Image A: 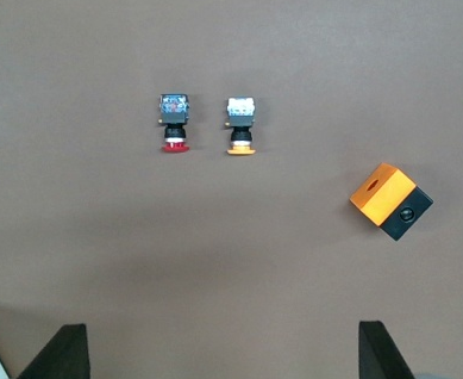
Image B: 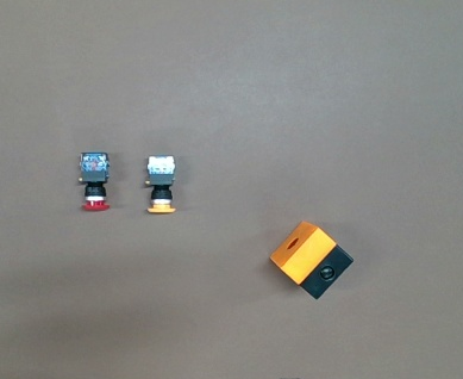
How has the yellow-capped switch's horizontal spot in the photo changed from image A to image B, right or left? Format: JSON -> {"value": "left"}
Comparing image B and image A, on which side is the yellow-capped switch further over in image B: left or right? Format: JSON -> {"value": "left"}
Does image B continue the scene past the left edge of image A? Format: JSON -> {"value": "no"}
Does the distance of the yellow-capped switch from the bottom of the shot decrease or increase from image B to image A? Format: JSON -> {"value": "increase"}
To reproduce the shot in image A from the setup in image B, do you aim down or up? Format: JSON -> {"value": "down"}
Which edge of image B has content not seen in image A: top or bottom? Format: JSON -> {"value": "top"}
